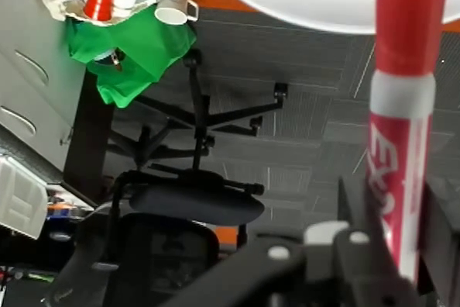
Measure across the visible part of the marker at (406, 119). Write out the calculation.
Real span ≈ 1.6 cm
Edge pixels: (369, 116), (431, 122)
Span in pixels = √((431 − 369)² + (122 − 116)²) = 62 px
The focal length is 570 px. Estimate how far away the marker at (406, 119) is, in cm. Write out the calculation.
Distance = focal length × real span / span in pixels = 570 × 1.6 / 62 = 14.7 cm
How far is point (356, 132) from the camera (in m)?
2.876
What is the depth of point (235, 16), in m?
1.893
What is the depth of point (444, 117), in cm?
257.6
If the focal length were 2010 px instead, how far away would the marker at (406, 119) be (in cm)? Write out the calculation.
Distance = focal length × real span / span in pixels = 2010 × 1.6 / 62 = 51.9 cm
